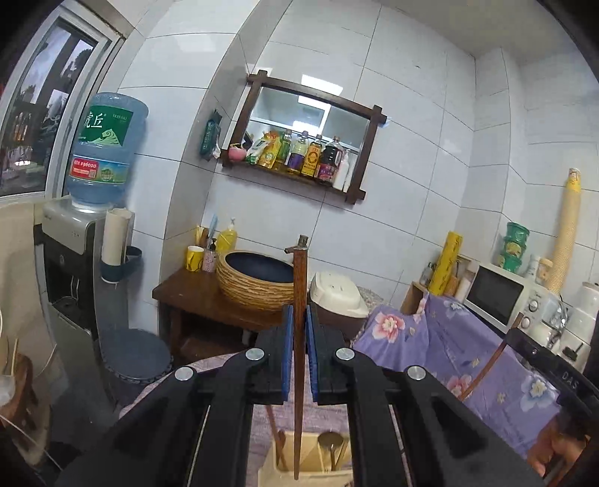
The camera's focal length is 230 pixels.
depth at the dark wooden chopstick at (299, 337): 11.2cm.
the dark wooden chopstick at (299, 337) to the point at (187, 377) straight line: 6.5cm.
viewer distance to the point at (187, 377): 5.8cm.
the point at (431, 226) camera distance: 125.0cm.
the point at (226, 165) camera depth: 108.8cm.
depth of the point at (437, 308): 101.6cm.
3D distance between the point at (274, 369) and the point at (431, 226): 145.1cm.
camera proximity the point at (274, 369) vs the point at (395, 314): The point at (274, 369).
